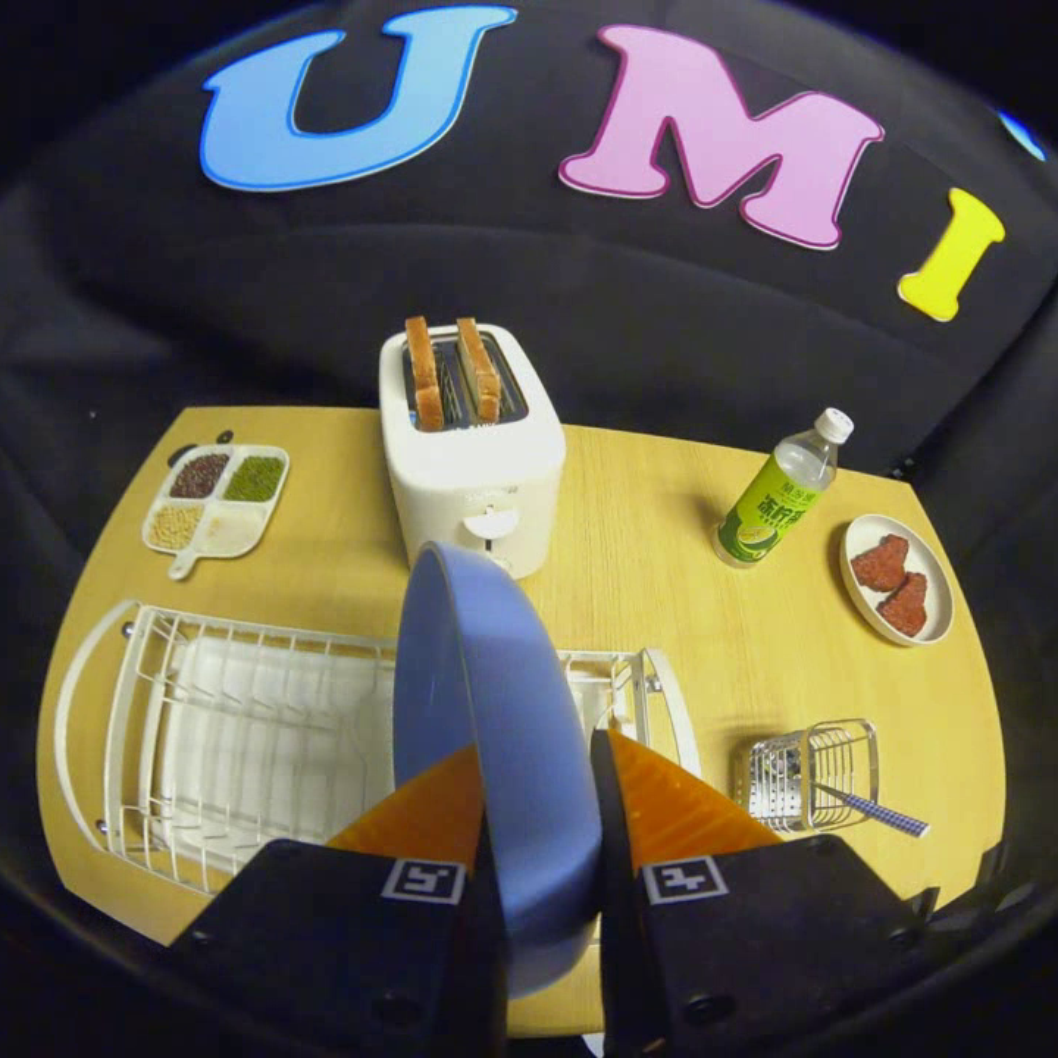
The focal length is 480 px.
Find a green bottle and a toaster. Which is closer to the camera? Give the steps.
Green bottle: pixel (792, 479), depth ≈ 36.8 cm
Toaster: pixel (472, 460), depth ≈ 28.6 cm
Comparison: 28.6 < 36.8
Closer to the camera: toaster
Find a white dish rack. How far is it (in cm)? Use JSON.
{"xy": [244, 766], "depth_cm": 25.6}
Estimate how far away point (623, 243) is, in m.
0.404
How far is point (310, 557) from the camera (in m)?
0.380
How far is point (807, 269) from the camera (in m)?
0.429
